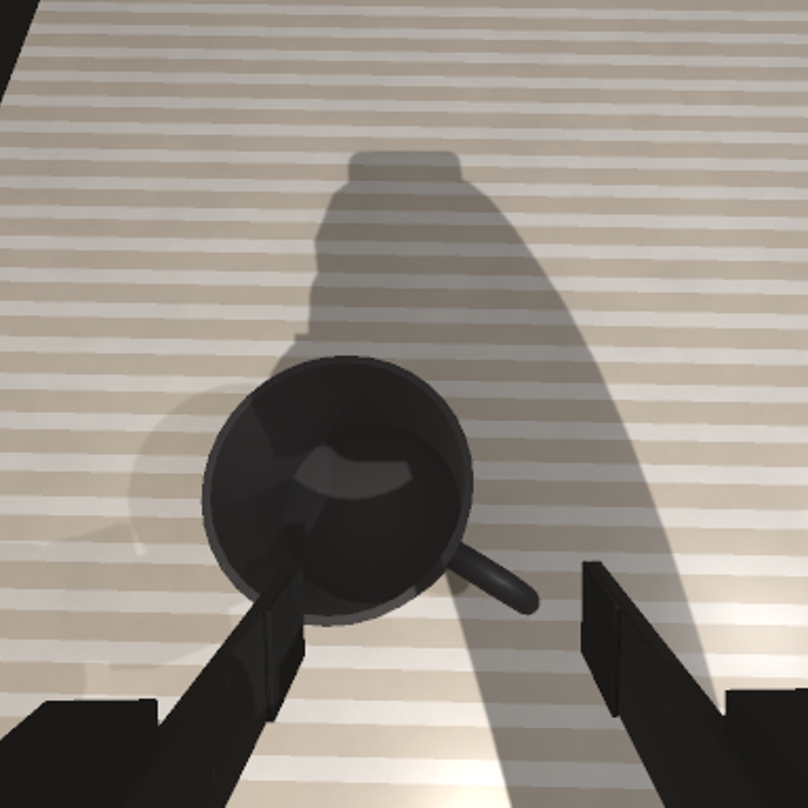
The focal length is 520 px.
Which gripper-frame move puts the fingers right at the surface at (70, 632), in mm? No need to be exact.
left: 170 millimeters; down: 67 millimeters; forward: 115 millimeters
How far do I need to slide sideways to line up with the mug, in mm? No need to be exact.
left: 46 millimeters
how much sideways and how much vertical for the gripper to target the surface at (158, 261)
(Unit: mm) No need to be exact.
left: 163 millimeters; up: 113 millimeters
To have my jaws aim straight at the surface at (205, 442), which way in my camera view: up or down?
up
